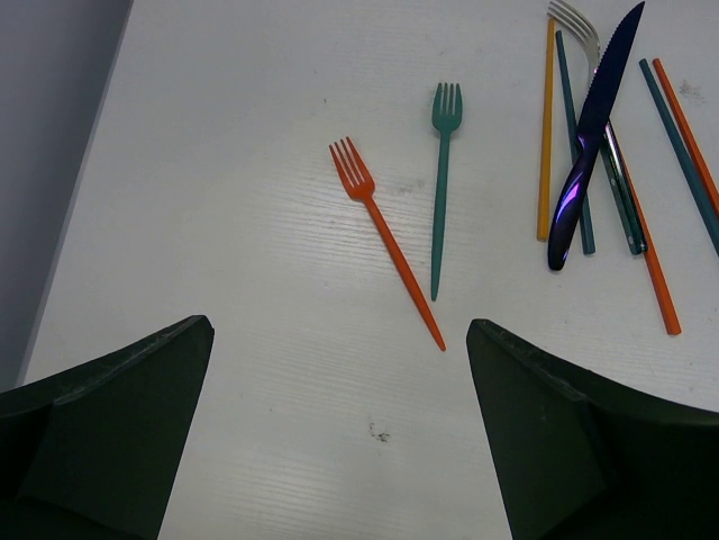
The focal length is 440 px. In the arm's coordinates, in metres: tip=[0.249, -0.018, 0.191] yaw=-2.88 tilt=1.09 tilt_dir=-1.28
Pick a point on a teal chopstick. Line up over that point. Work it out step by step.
Teal chopstick: at (702, 201)
Spot straight below the gripper: (361, 351)
Error right in the image ≈ 0.250 m
Error up in the image ≈ 0.107 m
Image right, in the arm's axes = (cos(yaw), sin(yaw)) = (cos(-2.88), sin(-2.88)) = (-0.966, -0.259)
Image up, in the arm's axes = (-sin(yaw), cos(yaw)) = (0.259, -0.966)
Move = error right × image right + error up × image up = 0.250 × (-0.966, -0.259) + 0.107 × (0.259, -0.966) = (-0.214, -0.168) m
Goal = tip + move = (0.249, -0.018) + (-0.214, -0.168) = (0.035, -0.186) m
Length of the move = √((-0.214)² + (-0.168)²) = 0.272 m
Lined up to begin with (within 0.02 m)? 0.272 ≥ 0.02, so no
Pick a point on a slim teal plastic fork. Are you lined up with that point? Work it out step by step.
Slim teal plastic fork: at (447, 98)
Spot straight below the gripper: (361, 351)
Error right in the image ≈ 0.068 m
Error up in the image ≈ 0.194 m
Image right, in the arm's axes = (cos(yaw), sin(yaw)) = (cos(-2.88), sin(-2.88)) = (-0.966, -0.259)
Image up, in the arm's axes = (-sin(yaw), cos(yaw)) = (0.259, -0.966)
Move = error right × image right + error up × image up = 0.068 × (-0.966, -0.259) + 0.194 × (0.259, -0.966) = (-0.015, -0.205) m
Goal = tip + move = (0.249, -0.018) + (-0.015, -0.205) = (0.234, -0.223) m
Length of the move = √((-0.015)² + (-0.205)²) = 0.206 m
Lined up (within 0.02 m)? 0.206 ≥ 0.02, so no
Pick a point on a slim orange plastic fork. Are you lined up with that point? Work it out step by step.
Slim orange plastic fork: at (357, 182)
Spot straight below the gripper: (361, 351)
Error right in the image ≈ -0.003 m
Error up in the image ≈ 0.128 m
Image right, in the arm's axes = (cos(yaw), sin(yaw)) = (cos(-2.88), sin(-2.88)) = (-0.966, -0.259)
Image up, in the arm's axes = (-sin(yaw), cos(yaw)) = (0.259, -0.966)
Move = error right × image right + error up × image up = -0.003 × (-0.966, -0.259) + 0.128 × (0.259, -0.966) = (0.036, -0.123) m
Goal = tip + move = (0.249, -0.018) + (0.036, -0.123) = (0.285, -0.141) m
Length of the move = √(0.036² + (-0.123)²) = 0.128 m
Lined up (within 0.02 m)? 0.128 ≥ 0.02, so no
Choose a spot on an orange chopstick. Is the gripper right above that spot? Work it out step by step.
Orange chopstick: at (690, 141)
Spot straight below the gripper: (361, 351)
Error right in the image ≈ 0.249 m
Error up in the image ≈ 0.155 m
Image right, in the arm's axes = (cos(yaw), sin(yaw)) = (cos(-2.88), sin(-2.88)) = (-0.966, -0.259)
Image up, in the arm's axes = (-sin(yaw), cos(yaw)) = (0.259, -0.966)
Move = error right × image right + error up × image up = 0.249 × (-0.966, -0.259) + 0.155 × (0.259, -0.966) = (-0.200, -0.214) m
Goal = tip + move = (0.249, -0.018) + (-0.200, -0.214) = (0.049, -0.232) m
Length of the move = √((-0.200)² + (-0.214)²) = 0.293 m
Lined up (within 0.02 m)? 0.293 ≥ 0.02, so no
